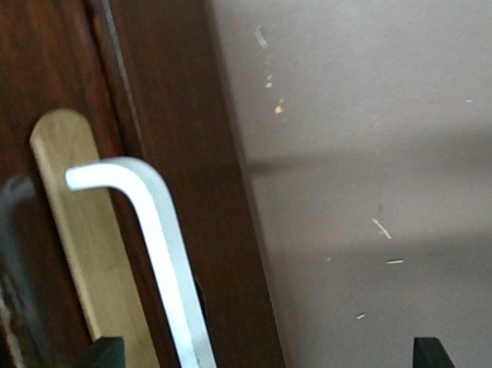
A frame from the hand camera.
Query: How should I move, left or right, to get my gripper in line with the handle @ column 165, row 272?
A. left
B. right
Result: A
